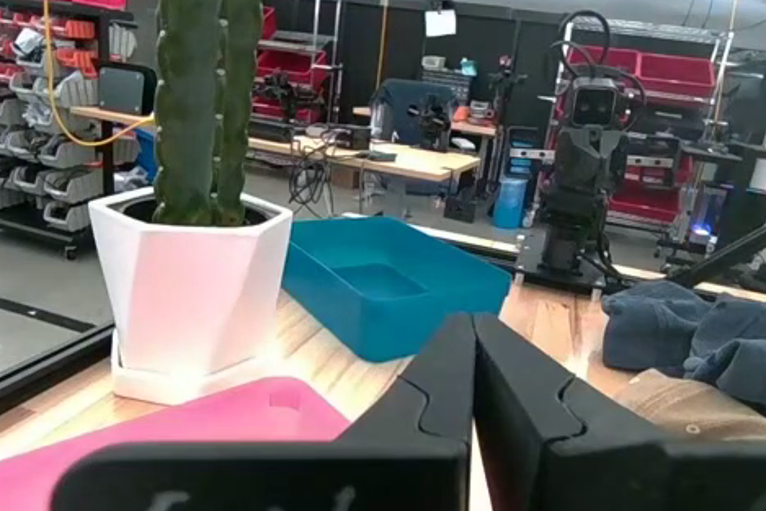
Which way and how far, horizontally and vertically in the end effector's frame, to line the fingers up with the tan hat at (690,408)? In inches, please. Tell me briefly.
Shift 7.9 in to the right and 8.1 in down.
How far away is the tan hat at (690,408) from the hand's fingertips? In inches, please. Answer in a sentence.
The distance from the fingertips to the tan hat at (690,408) is 15.1 in.
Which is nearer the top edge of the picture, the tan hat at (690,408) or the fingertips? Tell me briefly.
The fingertips are nearer the top of the picture than the tan hat at (690,408).
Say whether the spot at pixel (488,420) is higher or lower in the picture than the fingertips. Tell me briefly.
In the picture, the spot at pixel (488,420) appears lower than the fingertips.
